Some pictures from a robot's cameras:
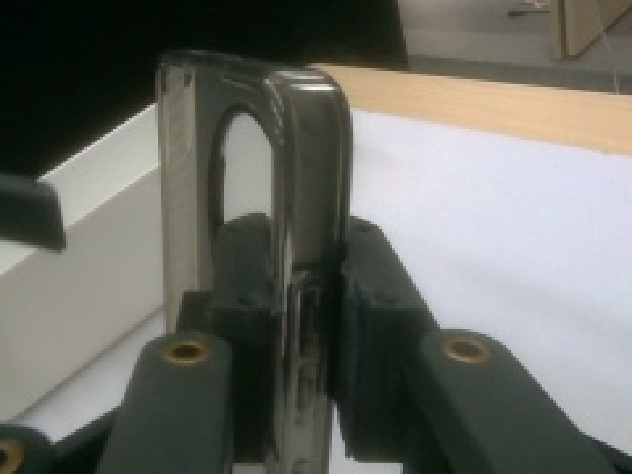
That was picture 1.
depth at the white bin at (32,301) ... 32.0 centimeters.
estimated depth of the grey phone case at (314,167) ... 8.2 centimeters.
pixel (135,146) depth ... 41.7 centimeters.
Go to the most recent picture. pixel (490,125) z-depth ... 47.5 centimeters.
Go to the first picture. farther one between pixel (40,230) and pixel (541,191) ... Pixel (541,191).
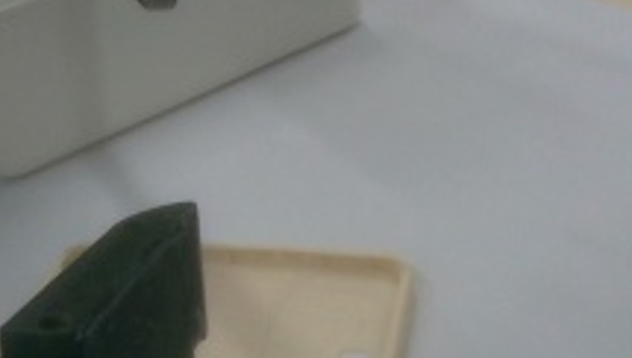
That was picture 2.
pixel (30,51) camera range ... 35.1 centimeters.
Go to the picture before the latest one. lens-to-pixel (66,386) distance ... 35.5 centimeters.
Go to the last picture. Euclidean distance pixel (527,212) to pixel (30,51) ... 26.7 centimeters.
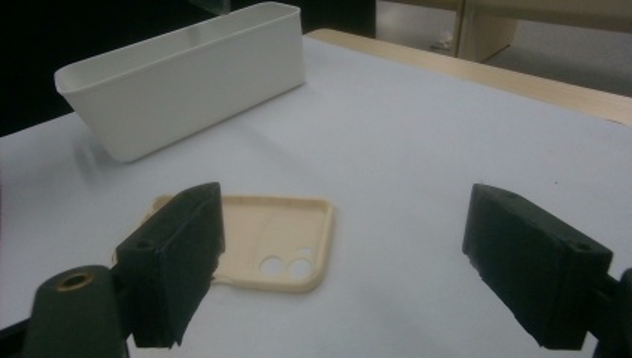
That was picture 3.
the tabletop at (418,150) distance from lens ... 31.4 centimeters.
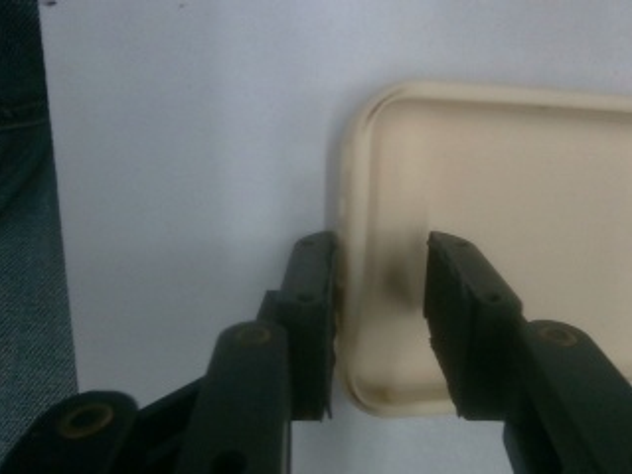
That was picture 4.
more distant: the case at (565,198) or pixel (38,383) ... Pixel (38,383).
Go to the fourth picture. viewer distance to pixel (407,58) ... 10.2 centimeters.
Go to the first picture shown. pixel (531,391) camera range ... 6.7 centimeters.
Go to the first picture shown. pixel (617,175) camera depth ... 36.3 centimeters.
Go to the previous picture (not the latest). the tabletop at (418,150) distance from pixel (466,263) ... 12.8 centimeters.
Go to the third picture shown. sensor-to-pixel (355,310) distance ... 20.4 centimeters.
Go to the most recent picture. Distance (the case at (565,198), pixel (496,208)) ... 2.1 centimeters.
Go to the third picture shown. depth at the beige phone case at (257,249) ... 24.9 centimeters.
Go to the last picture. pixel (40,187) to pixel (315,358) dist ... 15.4 centimeters.
